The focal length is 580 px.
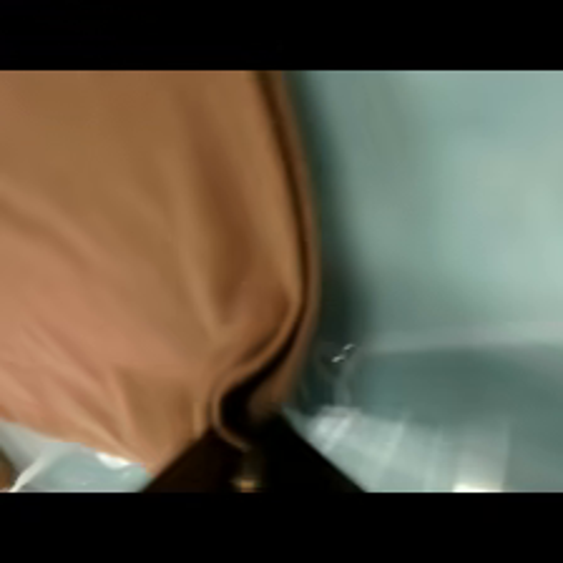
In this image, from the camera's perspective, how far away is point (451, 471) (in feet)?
0.490

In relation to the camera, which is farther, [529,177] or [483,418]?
[483,418]

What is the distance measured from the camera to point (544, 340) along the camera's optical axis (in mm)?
111

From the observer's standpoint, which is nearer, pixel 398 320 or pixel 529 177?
pixel 529 177

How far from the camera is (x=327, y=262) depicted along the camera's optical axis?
13.0 cm

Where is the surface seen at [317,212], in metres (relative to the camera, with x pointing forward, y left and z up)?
(0.123, -0.016, 0.022)

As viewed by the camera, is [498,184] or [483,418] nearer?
[498,184]

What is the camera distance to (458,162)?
0.321 feet

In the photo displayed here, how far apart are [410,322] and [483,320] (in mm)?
16

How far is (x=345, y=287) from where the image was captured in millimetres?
132

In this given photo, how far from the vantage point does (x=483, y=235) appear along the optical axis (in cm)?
10.4

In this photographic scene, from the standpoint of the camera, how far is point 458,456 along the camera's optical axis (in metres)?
0.144

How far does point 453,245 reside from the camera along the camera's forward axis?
0.357ft

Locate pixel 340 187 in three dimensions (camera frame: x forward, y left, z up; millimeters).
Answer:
(116, -19, 25)

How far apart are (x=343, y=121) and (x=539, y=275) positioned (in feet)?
0.147

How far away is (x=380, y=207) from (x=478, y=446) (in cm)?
6.5

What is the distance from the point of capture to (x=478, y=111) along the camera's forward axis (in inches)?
3.59

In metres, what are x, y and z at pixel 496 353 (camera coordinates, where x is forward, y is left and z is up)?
(0.119, -0.052, -0.008)

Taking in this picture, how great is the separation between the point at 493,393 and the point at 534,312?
0.025 meters

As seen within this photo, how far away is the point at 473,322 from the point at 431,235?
0.070ft

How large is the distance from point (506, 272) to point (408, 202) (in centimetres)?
2.2
